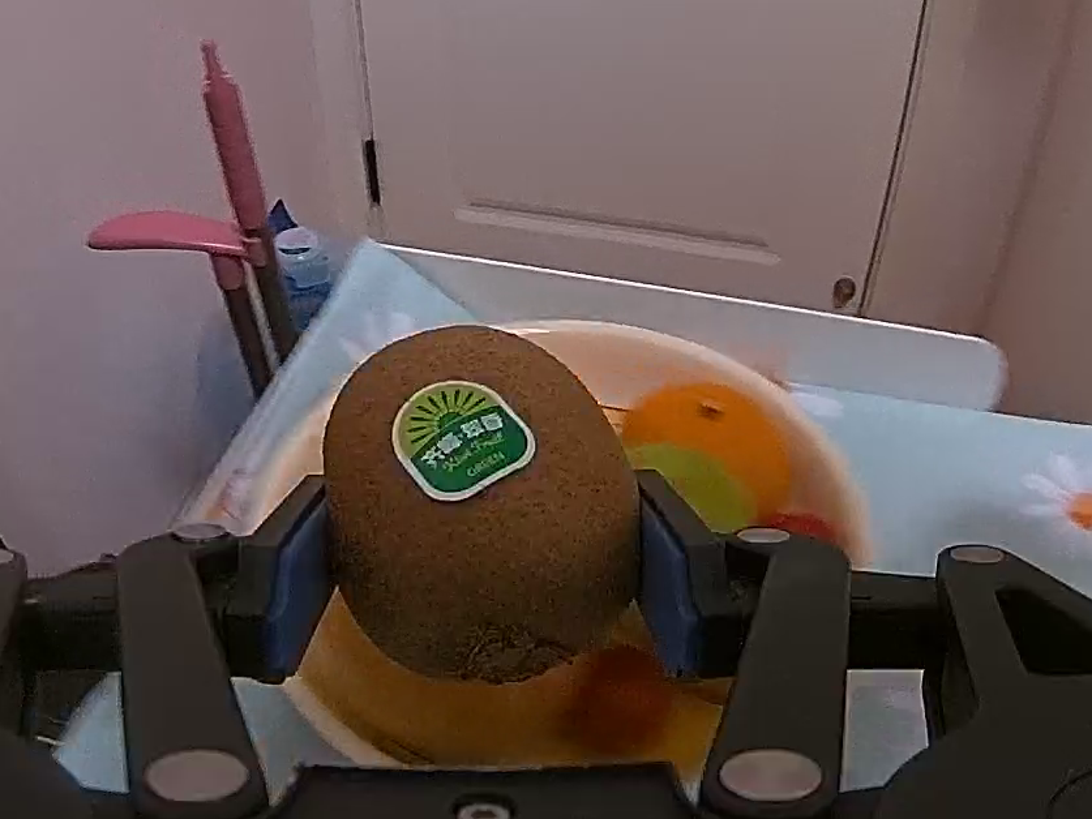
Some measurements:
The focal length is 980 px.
How wide is the brown kiwi near x=493, y=587 from the gripper's point of view? I need it in cm.
Answer: 4.2 centimeters
I want to know how far the brown kiwi near x=493, y=587 is from the camera. I need it in cm.
Answer: 12.2 centimeters
